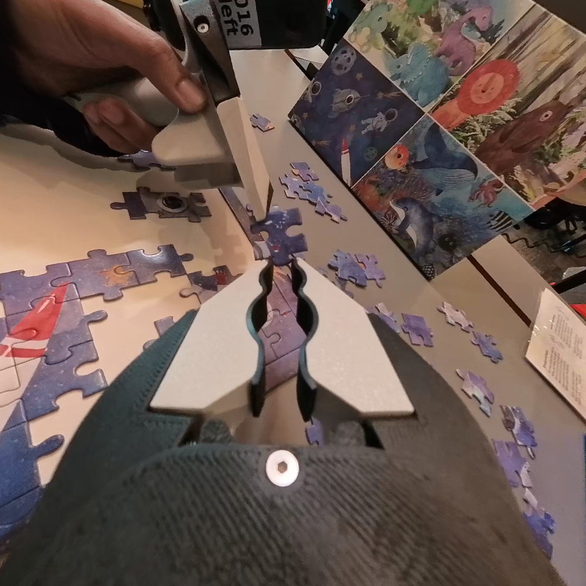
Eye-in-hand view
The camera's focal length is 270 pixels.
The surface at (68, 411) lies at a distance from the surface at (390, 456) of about 5.8 inches.
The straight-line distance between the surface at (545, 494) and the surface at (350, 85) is 17.7 inches.
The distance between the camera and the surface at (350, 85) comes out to 12.8 inches.
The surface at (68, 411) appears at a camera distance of 4.9 inches.
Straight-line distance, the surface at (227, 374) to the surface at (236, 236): 6.7 inches.
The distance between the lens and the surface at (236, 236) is 8.9 inches.
